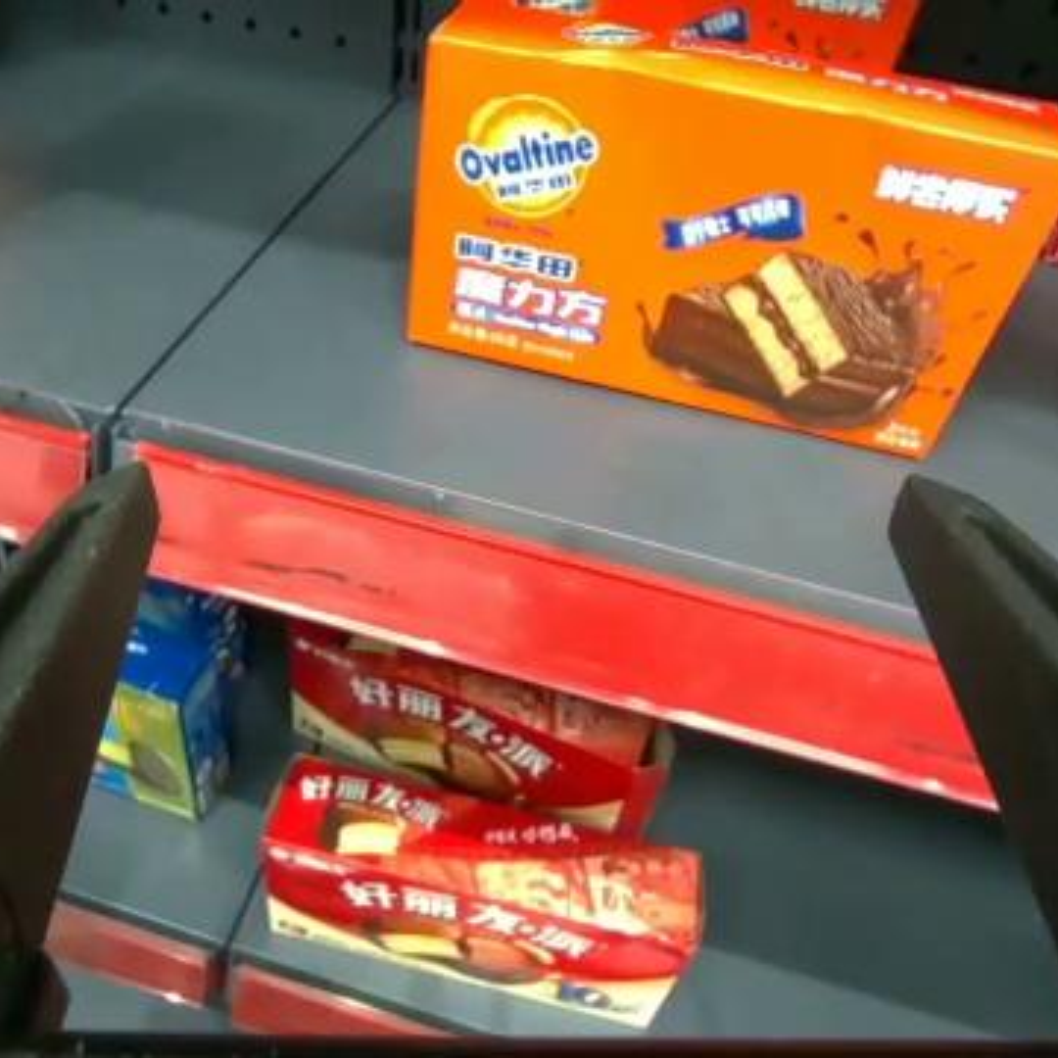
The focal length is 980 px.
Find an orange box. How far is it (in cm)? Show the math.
Position in the image: (747, 218)
Opposite edges: (422, 167), (1018, 287)
Apparent span = sqrt((1018 - 422)**2 + (287 - 167)**2) = 608 px
Actual span ~ 17.7 cm
Distance = focal length * actual span / apparent span = 980 * 17.7 / 608 = 28.5 cm
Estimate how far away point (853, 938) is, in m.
0.646
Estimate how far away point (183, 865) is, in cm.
63.1
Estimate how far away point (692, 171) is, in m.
0.276
